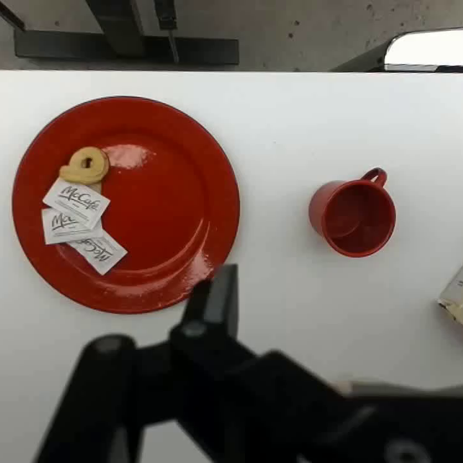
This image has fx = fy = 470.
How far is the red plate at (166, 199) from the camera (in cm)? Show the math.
Actual span ≈ 25.9 cm
Edges: (44, 278), (204, 128)
Apparent span = √((204 − 44)² + (278 − 128)²) = 219 px
Distance = focal length × actual span / apparent span = 470 × 25.9 / 219 = 55.6 cm
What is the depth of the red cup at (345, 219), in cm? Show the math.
Actual span ≈ 10.1 cm
Edges: (315, 229), (394, 205)
Apparent span = √((394 − 315)² + (229 − 205)²) = 83 px
Distance = focal length × actual span / apparent span = 470 × 10.1 / 83 = 57.2 cm
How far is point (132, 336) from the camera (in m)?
0.602
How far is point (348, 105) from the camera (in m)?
0.608
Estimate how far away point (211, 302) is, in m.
0.131
